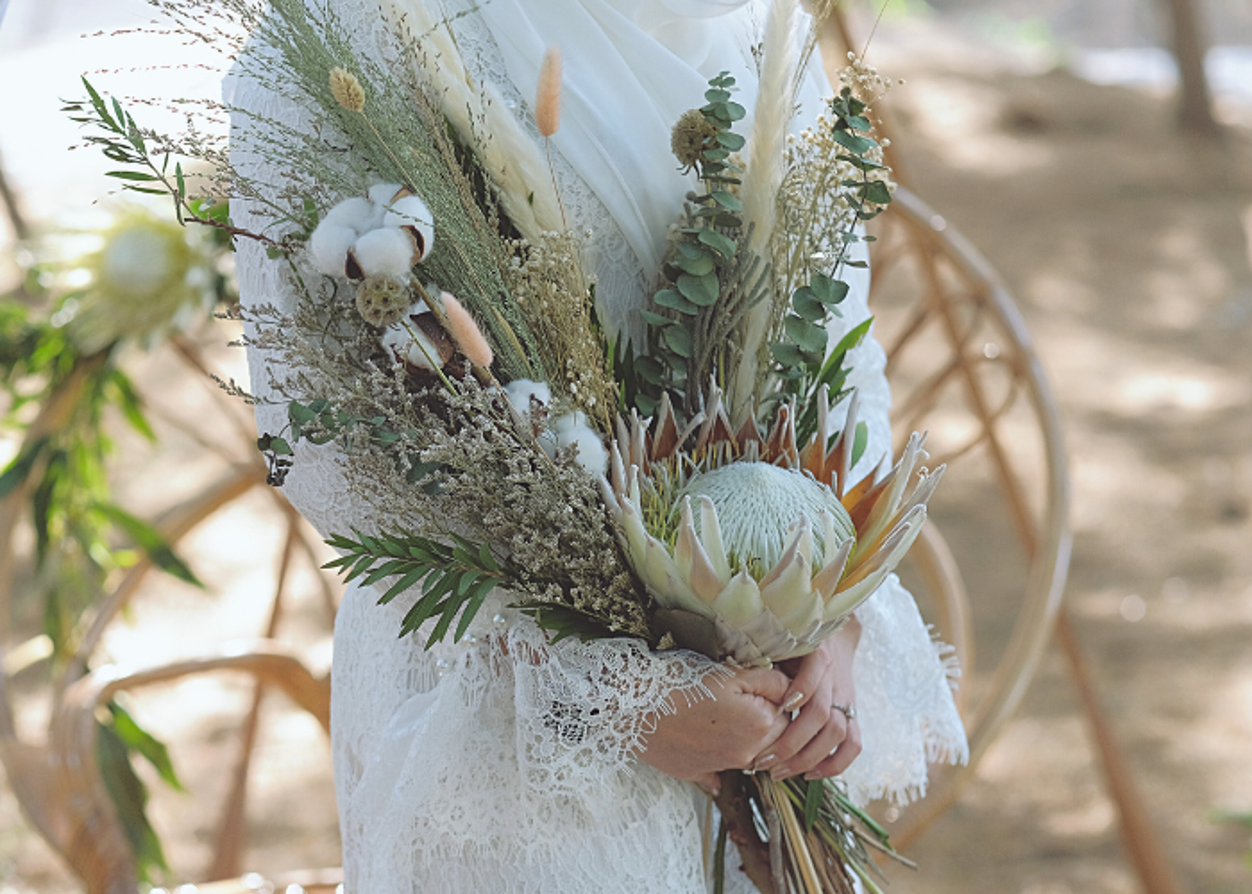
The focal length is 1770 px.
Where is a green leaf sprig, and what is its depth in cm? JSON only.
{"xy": [832, 286], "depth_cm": 104.3}
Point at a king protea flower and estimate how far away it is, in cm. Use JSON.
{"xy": [759, 526], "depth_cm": 98.3}
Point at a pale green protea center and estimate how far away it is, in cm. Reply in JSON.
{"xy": [768, 510], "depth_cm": 98.8}
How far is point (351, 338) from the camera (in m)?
0.994
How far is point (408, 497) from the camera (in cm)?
99.6
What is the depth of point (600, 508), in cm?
98.7
